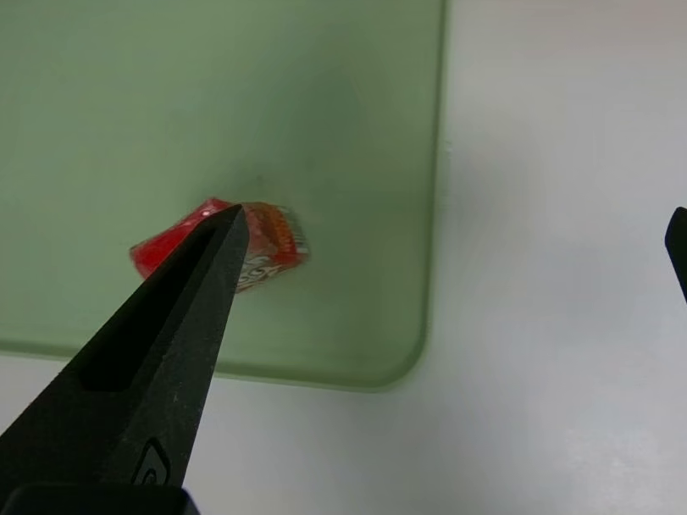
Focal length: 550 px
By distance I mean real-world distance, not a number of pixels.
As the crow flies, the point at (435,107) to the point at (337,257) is 10.2 cm.
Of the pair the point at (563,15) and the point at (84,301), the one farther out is the point at (84,301).
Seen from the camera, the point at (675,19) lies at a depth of 27.6 cm.
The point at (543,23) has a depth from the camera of 29.5 cm.
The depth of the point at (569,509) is 27.6 cm.
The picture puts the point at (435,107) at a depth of 30.7 cm.
